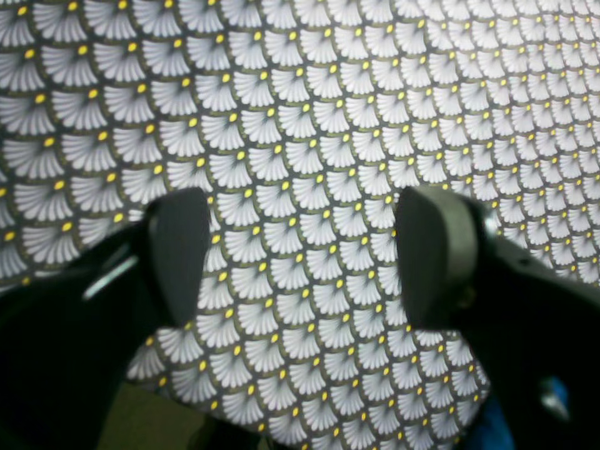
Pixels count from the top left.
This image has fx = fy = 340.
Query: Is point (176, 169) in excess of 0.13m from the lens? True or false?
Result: True
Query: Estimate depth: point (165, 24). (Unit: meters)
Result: ~0.229m
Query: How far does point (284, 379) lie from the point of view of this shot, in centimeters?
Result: ~24.9cm
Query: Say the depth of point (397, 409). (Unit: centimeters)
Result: ~27.5cm
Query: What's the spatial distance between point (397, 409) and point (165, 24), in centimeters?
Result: ~33.6cm
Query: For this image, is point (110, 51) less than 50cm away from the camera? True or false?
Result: True
